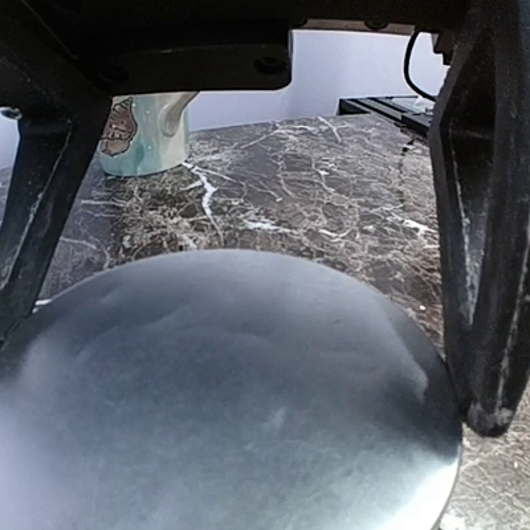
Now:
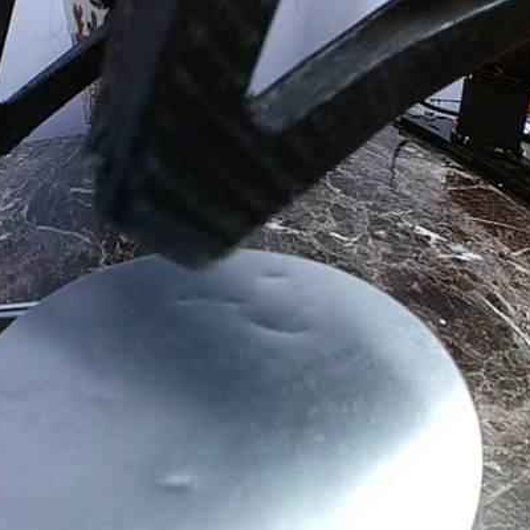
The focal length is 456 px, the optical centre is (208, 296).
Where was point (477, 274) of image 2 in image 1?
hidden
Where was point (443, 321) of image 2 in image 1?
[423, 307]
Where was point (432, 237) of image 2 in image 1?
[421, 229]
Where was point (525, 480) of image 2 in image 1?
[495, 455]
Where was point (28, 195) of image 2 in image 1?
hidden
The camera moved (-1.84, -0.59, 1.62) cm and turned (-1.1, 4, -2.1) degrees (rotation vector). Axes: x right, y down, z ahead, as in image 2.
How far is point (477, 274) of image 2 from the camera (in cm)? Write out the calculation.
In image 1: hidden, so can't triangulate
Depth ≈ 20.2 cm
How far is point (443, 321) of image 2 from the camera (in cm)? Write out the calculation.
In image 1: (423, 307)
Lens distortion: too large to triangulate
Depth ≈ 17.6 cm
